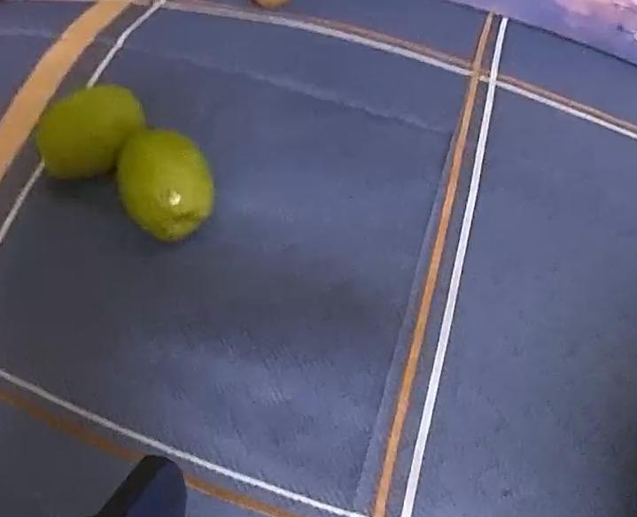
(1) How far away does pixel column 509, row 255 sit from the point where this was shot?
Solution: About 9 inches.
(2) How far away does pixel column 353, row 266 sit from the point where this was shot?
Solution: About 9 inches.
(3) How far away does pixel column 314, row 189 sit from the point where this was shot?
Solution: About 9 inches.
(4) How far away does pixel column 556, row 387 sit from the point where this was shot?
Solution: About 8 inches.
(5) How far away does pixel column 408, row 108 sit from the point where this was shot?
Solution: About 10 inches.
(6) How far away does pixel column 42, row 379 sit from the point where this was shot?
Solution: About 8 inches.
